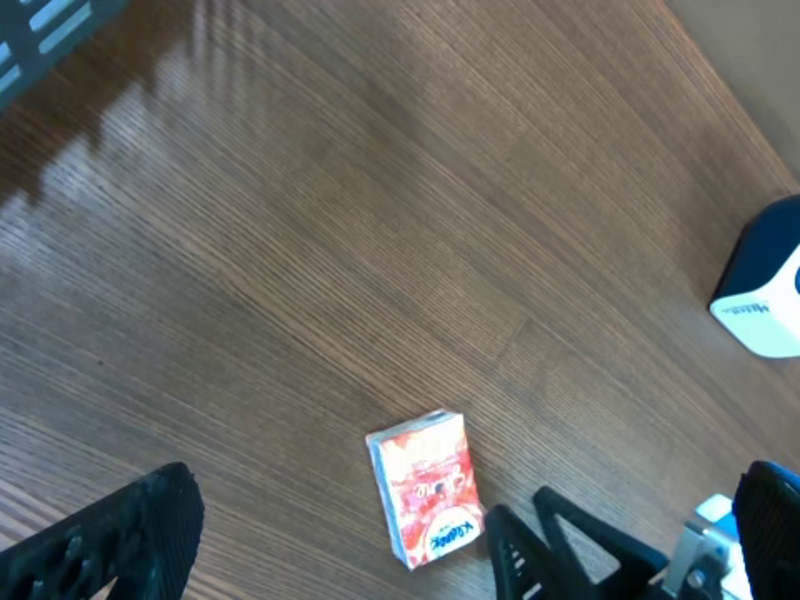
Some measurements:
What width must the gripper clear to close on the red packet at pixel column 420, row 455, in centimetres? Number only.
5.3

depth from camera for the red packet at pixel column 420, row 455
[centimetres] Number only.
29.3

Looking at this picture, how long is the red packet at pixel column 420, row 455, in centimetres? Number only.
7.4

